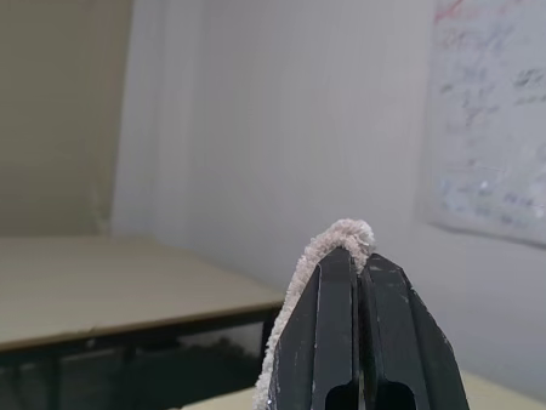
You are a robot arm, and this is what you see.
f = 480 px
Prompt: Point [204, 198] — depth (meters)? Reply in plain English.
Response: In camera coordinates, point [204, 198] has a depth of 2.522 meters.

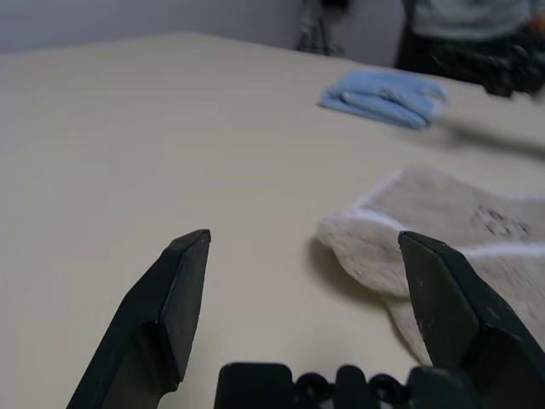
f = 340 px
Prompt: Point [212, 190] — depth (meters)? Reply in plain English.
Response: In camera coordinates, point [212, 190] has a depth of 0.328 meters.

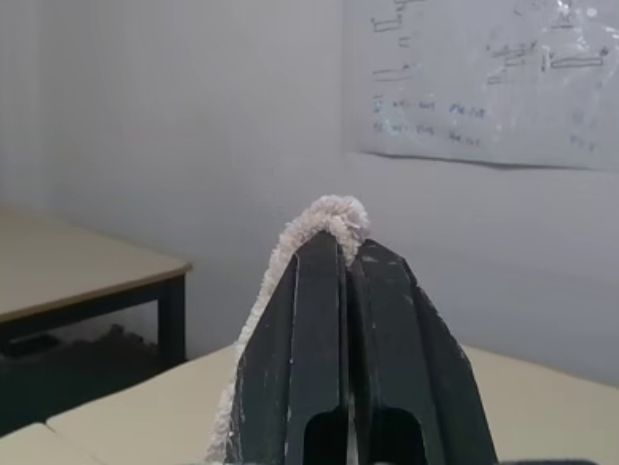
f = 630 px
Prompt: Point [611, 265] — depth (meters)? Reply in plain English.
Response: In camera coordinates, point [611, 265] has a depth of 1.239 meters.

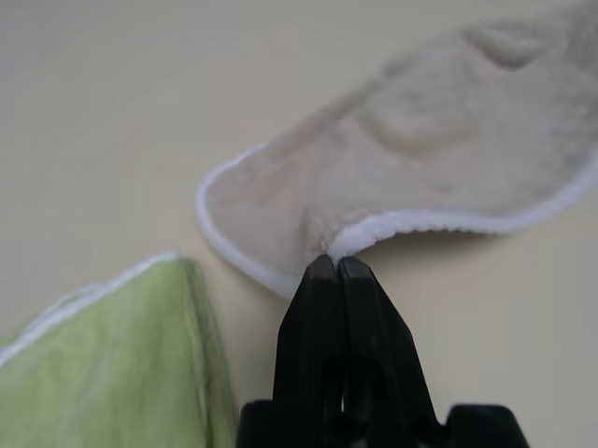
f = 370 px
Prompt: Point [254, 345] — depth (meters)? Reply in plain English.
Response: In camera coordinates, point [254, 345] has a depth of 0.237 meters.

